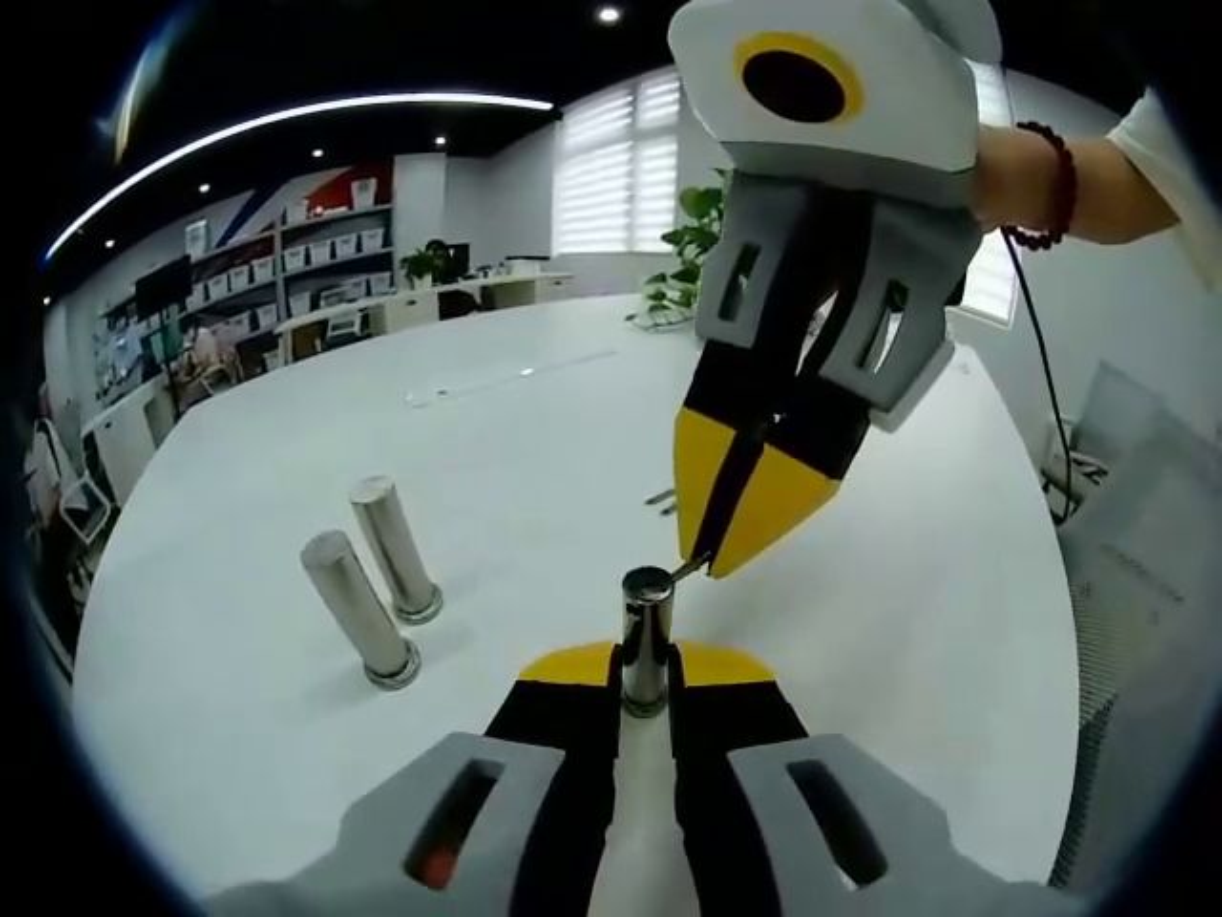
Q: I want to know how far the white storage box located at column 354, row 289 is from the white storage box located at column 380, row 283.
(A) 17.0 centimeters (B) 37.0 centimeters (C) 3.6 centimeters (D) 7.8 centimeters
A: B
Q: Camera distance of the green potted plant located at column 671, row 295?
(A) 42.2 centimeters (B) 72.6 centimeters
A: B
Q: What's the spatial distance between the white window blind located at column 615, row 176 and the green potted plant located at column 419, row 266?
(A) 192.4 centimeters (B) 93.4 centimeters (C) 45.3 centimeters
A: A
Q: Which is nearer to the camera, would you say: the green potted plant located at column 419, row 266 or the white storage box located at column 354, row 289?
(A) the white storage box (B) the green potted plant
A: B
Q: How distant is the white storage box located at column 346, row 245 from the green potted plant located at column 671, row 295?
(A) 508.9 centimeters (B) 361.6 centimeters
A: A
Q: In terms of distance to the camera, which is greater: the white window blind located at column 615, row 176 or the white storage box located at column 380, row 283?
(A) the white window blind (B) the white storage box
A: B
